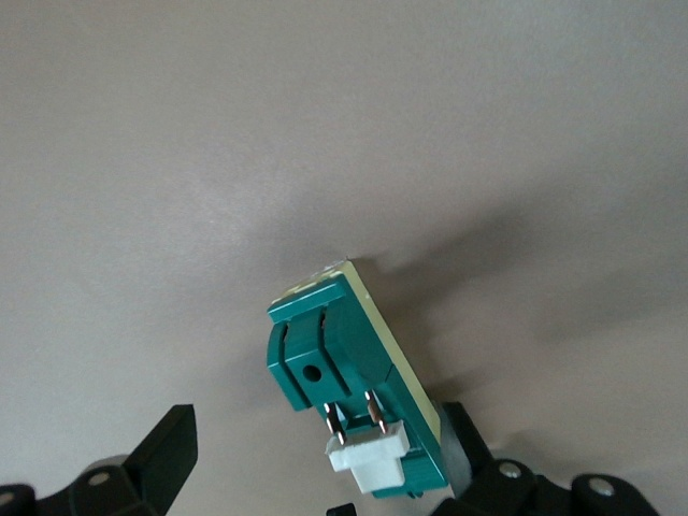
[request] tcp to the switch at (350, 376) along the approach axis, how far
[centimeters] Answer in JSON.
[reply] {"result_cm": 1.1}
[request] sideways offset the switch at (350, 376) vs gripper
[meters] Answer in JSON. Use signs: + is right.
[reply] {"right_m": 0.013}
